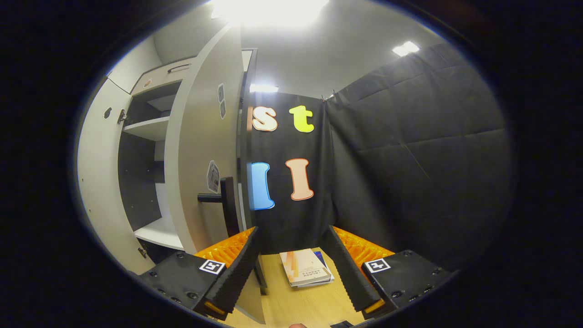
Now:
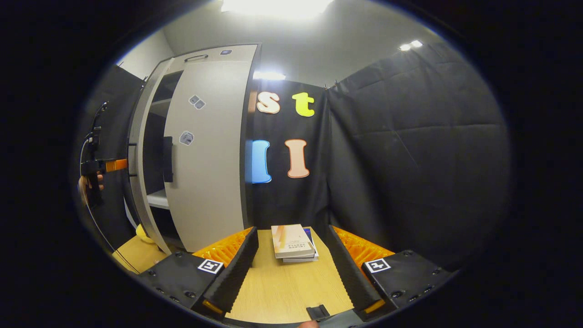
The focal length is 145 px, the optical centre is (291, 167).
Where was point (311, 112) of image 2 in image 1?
[311, 127]
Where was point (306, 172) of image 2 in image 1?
[310, 193]
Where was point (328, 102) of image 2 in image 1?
[327, 115]
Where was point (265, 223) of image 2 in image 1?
[272, 250]
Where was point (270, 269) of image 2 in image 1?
[286, 295]
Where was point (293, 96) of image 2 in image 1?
[290, 111]
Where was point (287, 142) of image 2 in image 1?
[288, 162]
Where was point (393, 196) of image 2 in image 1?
[405, 212]
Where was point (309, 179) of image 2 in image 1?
[313, 200]
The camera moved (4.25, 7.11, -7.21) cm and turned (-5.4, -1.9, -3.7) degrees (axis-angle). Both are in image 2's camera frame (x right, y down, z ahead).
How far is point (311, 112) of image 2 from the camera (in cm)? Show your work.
Match in image 1: (311, 127)
Lens distortion: too large to triangulate
Depth by eye ≈ 108.7 cm
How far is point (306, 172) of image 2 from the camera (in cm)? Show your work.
Match in image 1: (310, 193)
Lens distortion: small
With the camera's turn undone = (310, 193) rotated by (5.4, 1.9, 3.7) degrees = (313, 180)
Disparity in y = 180 - 172 = 8 px, too small to triangulate
Depth by eye ≈ 103.6 cm
